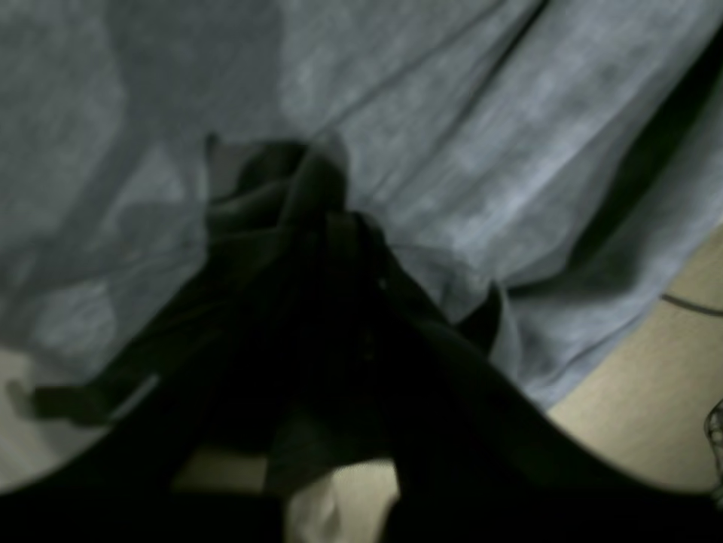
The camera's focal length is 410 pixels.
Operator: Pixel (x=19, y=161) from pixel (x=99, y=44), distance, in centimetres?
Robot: about 3.8 centimetres
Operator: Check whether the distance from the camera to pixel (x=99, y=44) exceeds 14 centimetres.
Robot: no
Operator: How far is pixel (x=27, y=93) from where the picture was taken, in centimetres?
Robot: about 9.5 centimetres
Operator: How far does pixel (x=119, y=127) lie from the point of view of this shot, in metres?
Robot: about 0.103 metres
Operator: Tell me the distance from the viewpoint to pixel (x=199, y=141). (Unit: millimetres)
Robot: about 111 millimetres
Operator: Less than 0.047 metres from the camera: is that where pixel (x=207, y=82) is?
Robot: no
